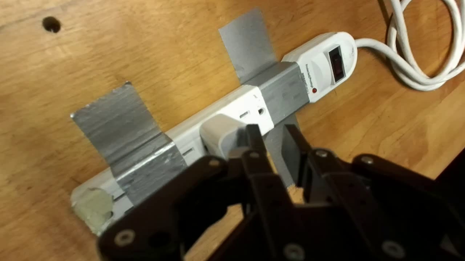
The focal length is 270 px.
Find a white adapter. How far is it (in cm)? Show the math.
Location: (325, 56)
Opposite edges: (311, 40), (340, 83)
Apparent size = √((340 − 311)² + (83 − 40)²) = 52 px
Actual size ≈ 5.3 cm
Depth = focal length × actual size ÷ apparent size = 270 × 5.3 ÷ 52 = 27.5 cm
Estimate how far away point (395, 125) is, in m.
0.39
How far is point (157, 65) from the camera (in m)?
0.21
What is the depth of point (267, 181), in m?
0.10
